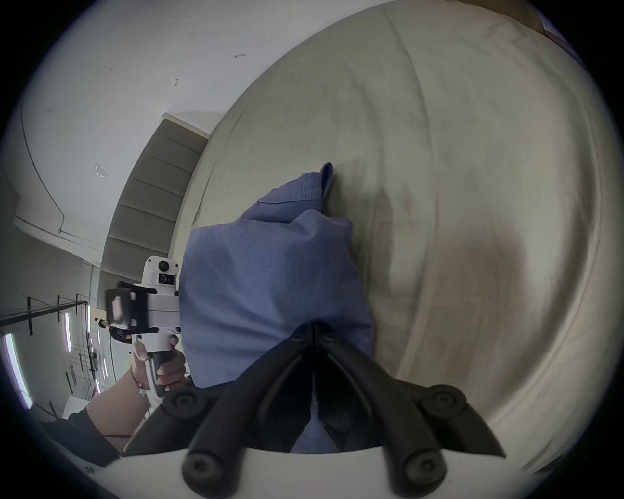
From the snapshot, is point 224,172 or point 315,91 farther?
point 224,172

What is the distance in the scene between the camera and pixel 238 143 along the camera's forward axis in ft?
1.12

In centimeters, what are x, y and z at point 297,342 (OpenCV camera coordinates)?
(-0.7, 4.6, 8.4)

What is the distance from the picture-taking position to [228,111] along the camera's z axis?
79.3cm

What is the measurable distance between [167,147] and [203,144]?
0.819ft

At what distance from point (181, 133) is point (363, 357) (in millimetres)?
1367

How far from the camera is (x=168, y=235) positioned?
751 millimetres

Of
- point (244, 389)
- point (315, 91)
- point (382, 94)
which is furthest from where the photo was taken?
point (315, 91)

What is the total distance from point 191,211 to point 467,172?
1.995ft

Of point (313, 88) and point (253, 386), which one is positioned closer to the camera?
point (253, 386)

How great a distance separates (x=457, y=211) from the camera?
8.4 cm

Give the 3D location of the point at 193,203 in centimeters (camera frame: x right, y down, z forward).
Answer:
(-36.8, -14.4, 48.8)

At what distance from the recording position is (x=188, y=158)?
85.5 centimetres

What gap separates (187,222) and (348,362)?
0.59 m

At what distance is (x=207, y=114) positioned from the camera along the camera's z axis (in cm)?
83.4

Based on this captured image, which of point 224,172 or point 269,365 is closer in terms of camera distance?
point 269,365

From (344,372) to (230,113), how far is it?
0.98 meters

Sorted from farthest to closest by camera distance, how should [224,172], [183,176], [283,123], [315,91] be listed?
[183,176] → [224,172] → [283,123] → [315,91]

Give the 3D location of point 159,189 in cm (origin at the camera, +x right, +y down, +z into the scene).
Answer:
(-80.3, -31.6, 71.8)

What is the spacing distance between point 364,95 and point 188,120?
1309 millimetres

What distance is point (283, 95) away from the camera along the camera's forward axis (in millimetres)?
263

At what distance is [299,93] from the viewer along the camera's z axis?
223 mm

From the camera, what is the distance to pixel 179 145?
807 mm
